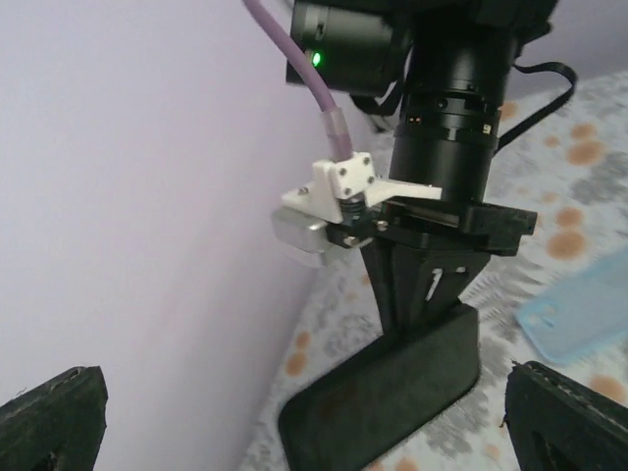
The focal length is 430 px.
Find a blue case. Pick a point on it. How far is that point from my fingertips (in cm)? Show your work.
Where the fingertips would meet: at (304, 388), depth ≈ 9.5 cm
Blue case: at (606, 302), depth ≈ 44.4 cm
Forward = object depth - fingertip depth = 44.4 - 9.5 = 34.9 cm
Right of the fingertips ≈ 32.7 cm
Down from the fingertips ≈ 3.8 cm
Straight-line distance = sqrt(forward^2 + right^2 + down^2) = sqrt(34.9^2 + 32.7^2 + 3.8^2) = 48.0 cm
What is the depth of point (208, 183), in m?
0.622
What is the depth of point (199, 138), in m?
0.615
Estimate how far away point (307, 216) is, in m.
0.209
